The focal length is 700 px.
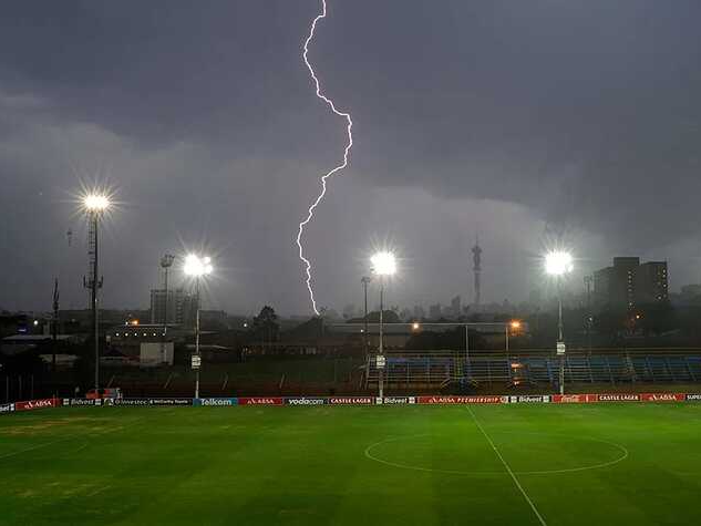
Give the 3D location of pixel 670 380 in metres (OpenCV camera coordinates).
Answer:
(28.02, 10.30, 61.70)

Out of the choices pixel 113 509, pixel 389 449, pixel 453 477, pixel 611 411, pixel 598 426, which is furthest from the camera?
pixel 611 411

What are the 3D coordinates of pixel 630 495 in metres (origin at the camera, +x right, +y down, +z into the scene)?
(6.99, 5.81, 17.59)

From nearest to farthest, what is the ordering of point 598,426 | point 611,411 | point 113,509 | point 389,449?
point 113,509
point 389,449
point 598,426
point 611,411

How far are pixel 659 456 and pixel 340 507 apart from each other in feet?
41.1

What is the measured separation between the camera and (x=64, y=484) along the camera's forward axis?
19.8 meters

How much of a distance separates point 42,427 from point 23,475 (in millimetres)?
13732

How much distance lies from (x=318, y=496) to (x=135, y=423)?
816 inches

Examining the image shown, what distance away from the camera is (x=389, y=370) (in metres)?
65.1

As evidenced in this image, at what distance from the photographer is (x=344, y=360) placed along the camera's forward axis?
254 ft

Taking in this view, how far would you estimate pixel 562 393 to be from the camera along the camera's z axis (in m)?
46.8

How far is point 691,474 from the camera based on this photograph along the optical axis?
66.7 feet

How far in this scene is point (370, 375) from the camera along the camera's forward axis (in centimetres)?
6379

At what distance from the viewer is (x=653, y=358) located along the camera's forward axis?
67.3 metres

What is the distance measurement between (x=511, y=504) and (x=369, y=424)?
1773cm

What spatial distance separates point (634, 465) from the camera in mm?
21813

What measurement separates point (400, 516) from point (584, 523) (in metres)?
3.92

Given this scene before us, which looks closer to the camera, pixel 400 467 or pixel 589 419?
pixel 400 467

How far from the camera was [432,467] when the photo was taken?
21.7m

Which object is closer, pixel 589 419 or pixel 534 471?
pixel 534 471

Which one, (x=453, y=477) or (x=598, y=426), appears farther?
(x=598, y=426)

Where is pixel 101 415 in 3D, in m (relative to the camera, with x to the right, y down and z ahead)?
(-14.04, 8.63, 39.60)

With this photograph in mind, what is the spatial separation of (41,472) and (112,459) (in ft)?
9.18
